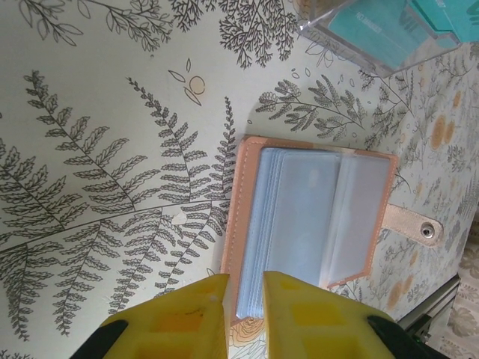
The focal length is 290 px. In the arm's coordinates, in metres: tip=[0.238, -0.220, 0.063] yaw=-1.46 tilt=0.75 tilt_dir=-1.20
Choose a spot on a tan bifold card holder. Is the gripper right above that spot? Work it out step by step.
Tan bifold card holder: pixel (310, 209)
Going straight down, the gripper lands at: (172, 236)
Gap right in the image ~ 0.079 m
Gap up in the image ~ -0.005 m, ignoring height (the point only appears above the landing spot because of the viewpoint)
Image right, in the arm's axes = (cos(yaw), sin(yaw)) = (cos(-1.46), sin(-1.46)) = (0.111, -0.994)
Image up, in the arm's axes = (-sin(yaw), cos(yaw)) = (0.994, 0.111)
Move = gap right * image right + gap up * image up = 0.079 * (0.111, -0.994) + (-0.005) * (0.994, 0.111) = (0.004, -0.079) m
New position = tip + move = (0.238, -0.220) + (0.004, -0.079) = (0.242, -0.299) m
Distance to move = sqrt(0.004**2 + (-0.079)**2) = 0.079 m
Lined up (within 0.02 m)? 0.079 >= 0.02, so no
